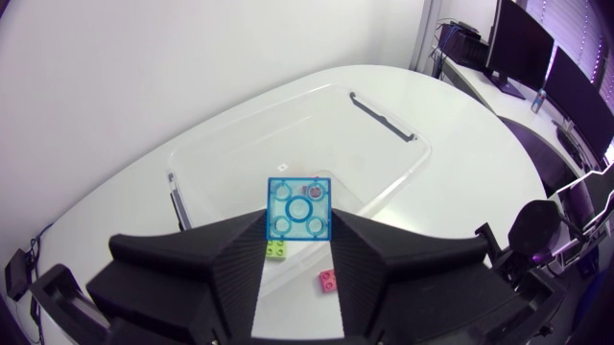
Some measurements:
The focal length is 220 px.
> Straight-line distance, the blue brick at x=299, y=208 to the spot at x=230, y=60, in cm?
Around 52.1 cm.
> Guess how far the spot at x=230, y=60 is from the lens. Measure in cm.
Around 51.0 cm.
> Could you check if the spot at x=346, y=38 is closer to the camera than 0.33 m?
Nope.
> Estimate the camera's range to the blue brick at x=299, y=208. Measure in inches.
Around 4.1 in.
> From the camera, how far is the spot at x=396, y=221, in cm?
Around 35.2 cm.
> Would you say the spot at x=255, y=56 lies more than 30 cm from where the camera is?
Yep.
